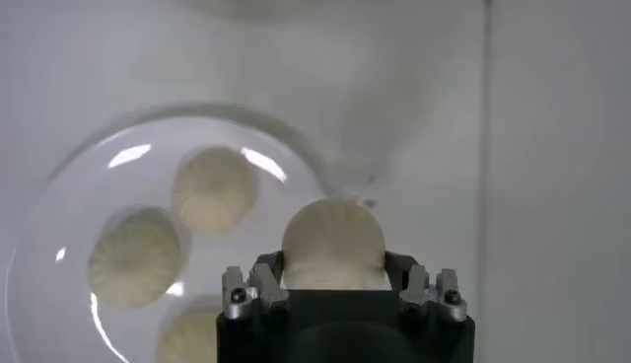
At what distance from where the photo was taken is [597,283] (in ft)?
1.47

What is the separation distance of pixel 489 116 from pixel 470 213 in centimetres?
13.1

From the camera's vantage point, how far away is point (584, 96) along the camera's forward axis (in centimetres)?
47.0

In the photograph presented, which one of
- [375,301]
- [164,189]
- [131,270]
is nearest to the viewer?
[375,301]

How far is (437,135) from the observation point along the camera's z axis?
1.388 feet

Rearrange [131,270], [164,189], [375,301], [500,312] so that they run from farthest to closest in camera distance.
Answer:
[500,312]
[164,189]
[131,270]
[375,301]

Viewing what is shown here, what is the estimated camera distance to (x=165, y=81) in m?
0.36

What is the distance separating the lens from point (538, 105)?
0.45m

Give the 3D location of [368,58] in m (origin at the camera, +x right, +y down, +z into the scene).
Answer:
(0.062, -0.159, 0.410)

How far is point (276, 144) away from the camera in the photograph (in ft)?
1.19

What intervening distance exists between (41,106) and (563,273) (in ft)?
2.14

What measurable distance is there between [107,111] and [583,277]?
0.63m

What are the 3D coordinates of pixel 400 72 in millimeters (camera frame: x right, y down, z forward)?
(105, -145, 419)

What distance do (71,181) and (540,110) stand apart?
0.57 metres

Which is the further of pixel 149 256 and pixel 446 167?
pixel 446 167

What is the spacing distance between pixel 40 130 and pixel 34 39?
0.09m

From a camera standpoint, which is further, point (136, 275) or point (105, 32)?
point (105, 32)

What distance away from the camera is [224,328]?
5.41 inches

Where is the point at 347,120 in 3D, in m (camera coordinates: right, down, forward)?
(0.035, -0.079, 0.399)

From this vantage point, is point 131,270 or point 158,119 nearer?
point 131,270

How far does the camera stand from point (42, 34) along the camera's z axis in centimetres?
33.5

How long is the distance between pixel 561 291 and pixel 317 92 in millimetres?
416

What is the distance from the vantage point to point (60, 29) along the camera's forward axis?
338 millimetres
